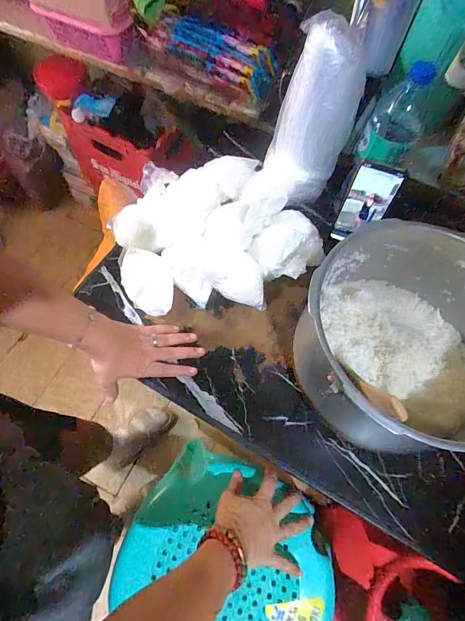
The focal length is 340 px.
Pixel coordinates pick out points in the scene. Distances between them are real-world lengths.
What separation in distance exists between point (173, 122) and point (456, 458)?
860 mm

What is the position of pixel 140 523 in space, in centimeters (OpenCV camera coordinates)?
(-13.7, 31.6, 50.6)

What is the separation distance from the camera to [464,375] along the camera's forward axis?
470mm

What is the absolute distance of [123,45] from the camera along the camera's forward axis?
675 mm

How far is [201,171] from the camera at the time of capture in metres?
0.561

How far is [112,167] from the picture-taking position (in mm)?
993

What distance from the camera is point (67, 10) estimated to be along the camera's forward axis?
0.648 metres

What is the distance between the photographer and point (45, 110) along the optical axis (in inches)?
41.84

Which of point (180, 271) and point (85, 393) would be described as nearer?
point (180, 271)

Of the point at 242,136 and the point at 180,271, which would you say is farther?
the point at 242,136

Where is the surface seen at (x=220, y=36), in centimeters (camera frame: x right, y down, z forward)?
(-2.0, -46.5, 57.7)

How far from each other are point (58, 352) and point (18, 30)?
0.865 meters

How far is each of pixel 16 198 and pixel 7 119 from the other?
26.3cm

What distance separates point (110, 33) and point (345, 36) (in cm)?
49.6

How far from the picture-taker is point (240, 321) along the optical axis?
550mm

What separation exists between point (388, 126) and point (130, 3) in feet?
1.685

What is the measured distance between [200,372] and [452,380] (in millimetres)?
358

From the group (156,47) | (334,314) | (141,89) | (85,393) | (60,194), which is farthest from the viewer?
(60,194)

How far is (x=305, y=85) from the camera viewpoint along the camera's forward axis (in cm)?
47.1

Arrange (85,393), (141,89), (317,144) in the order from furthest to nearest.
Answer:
(85,393)
(141,89)
(317,144)

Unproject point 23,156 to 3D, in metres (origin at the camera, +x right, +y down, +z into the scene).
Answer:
(-0.716, -0.526, 1.166)

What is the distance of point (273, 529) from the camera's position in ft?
1.546

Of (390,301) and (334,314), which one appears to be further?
(390,301)
